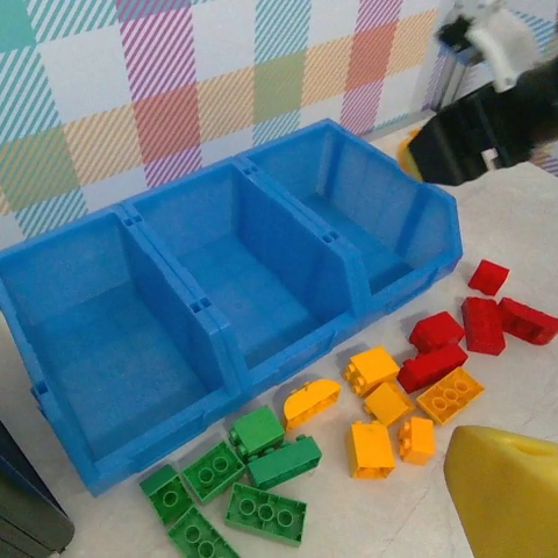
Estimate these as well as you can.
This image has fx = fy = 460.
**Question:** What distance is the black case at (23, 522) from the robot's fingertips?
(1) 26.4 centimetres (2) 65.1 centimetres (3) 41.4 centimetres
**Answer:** 1

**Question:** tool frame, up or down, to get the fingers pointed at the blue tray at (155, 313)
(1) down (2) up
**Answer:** 1

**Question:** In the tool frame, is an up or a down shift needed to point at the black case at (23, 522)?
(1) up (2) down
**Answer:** 2

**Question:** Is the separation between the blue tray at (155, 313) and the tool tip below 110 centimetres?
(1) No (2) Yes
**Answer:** 2

